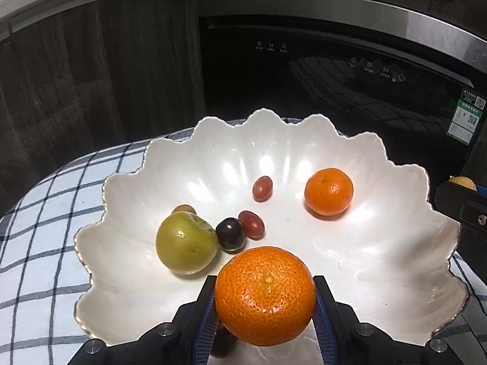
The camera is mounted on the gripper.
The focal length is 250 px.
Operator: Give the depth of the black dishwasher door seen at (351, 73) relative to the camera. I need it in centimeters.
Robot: 35.8 centimeters
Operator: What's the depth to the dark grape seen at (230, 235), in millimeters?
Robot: 201 millimeters
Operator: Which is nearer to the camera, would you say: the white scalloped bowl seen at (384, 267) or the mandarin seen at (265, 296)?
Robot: the mandarin
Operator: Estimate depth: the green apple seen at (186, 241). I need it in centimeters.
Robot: 17.2 centimeters
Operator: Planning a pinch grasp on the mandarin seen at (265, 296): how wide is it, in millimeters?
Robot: 41 millimeters
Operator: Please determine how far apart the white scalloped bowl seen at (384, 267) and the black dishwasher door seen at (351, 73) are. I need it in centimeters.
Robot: 33.3 centimeters
